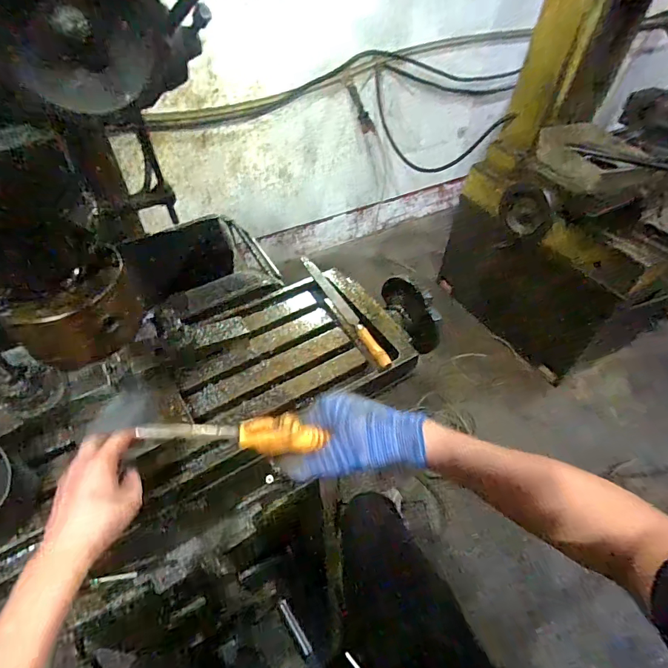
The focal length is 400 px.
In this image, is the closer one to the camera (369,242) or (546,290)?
(546,290)

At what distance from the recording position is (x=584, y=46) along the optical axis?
1224mm

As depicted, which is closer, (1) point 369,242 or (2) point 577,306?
(2) point 577,306

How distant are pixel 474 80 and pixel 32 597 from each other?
2.241 m

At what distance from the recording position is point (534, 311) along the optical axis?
166.6cm

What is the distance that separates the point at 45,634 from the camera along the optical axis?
11.60 inches

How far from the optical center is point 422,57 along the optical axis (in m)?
1.766

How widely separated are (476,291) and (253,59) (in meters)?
1.271

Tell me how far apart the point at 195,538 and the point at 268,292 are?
0.396 meters

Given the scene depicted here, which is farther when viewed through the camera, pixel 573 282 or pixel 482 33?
pixel 482 33

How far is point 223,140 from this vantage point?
1555mm

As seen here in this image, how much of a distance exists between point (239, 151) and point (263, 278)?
45.16 inches

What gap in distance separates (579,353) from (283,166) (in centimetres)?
144.5

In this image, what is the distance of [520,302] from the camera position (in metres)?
1.688

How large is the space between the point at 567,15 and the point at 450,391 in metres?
1.208

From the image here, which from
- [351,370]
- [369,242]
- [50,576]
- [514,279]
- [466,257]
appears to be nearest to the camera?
[50,576]

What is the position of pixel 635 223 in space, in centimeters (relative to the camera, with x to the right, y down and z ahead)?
(87.7, -32.2, 117.7)

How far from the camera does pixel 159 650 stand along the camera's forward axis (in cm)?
60.9

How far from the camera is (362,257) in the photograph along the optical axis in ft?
7.574

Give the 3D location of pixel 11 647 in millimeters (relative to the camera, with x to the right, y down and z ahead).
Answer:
(-221, 214, 277)

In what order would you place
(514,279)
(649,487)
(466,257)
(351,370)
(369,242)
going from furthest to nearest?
(369,242) → (466,257) → (514,279) → (649,487) → (351,370)

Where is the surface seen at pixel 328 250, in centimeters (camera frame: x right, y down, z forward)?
(-2.8, -46.2, 222.8)

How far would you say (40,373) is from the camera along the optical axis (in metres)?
0.476
